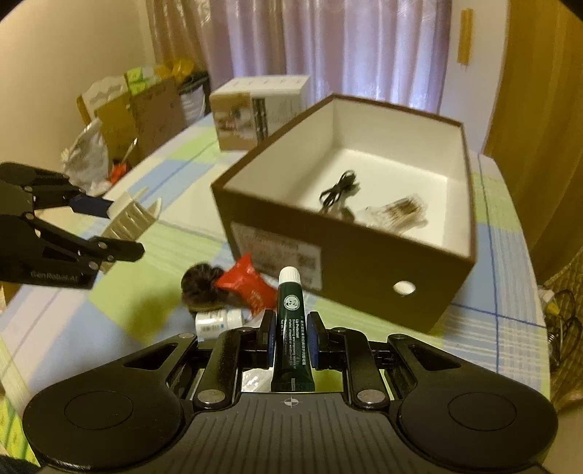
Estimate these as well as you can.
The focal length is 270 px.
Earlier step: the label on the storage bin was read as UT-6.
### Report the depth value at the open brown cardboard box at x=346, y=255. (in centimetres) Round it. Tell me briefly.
Depth: 23 centimetres.

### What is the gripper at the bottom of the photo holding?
A dark green tube

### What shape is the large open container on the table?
Rectangular box

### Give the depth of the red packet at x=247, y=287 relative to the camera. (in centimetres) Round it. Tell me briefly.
27 centimetres.

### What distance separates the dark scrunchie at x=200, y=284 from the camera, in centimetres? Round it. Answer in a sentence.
I'd say 28 centimetres.

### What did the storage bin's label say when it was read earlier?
UT-6

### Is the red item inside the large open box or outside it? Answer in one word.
Outside

